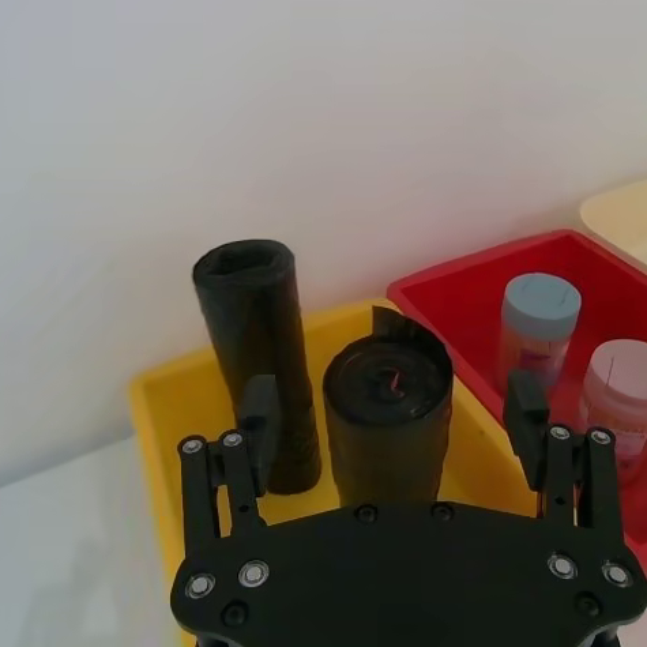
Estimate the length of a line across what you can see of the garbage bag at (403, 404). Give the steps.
Physical size ≈ 4.3 cm
Edge pixels: (325, 407), (452, 403)
Size in the image = sqrt((452 - 325)^2 + (407 - 403)^2) = 127 px
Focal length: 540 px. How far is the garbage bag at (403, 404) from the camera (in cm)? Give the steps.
Depth = focal length * physical size / size in the image = 540 * 4.3 / 127 = 18.3 cm
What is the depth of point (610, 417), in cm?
30.0
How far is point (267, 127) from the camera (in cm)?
31.3
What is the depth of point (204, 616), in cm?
10.3
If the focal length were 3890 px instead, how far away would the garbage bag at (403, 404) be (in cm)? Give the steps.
Depth = focal length * physical size / size in the image = 3890 * 4.3 / 127 = 131.7 cm
